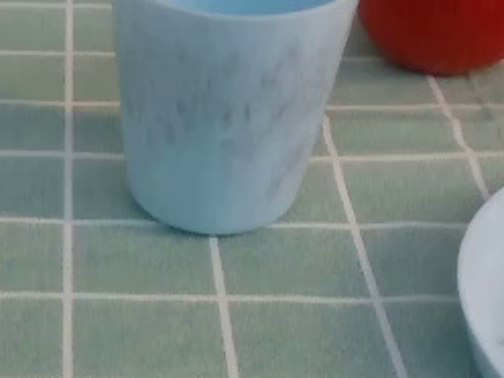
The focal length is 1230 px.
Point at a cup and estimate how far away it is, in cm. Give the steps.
Position in the image: (234, 124)
Endpoints: (118, 73), (336, 73)
Apparent span = 336 − 118 = 218 px
Real span ≈ 7.0 cm
Distance = focal length × real span ÷ apparent span = 1230 × 7.0 ÷ 218 = 39.5 cm
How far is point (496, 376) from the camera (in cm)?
35.3
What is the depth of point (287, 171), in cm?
42.0
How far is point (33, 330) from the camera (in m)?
0.39
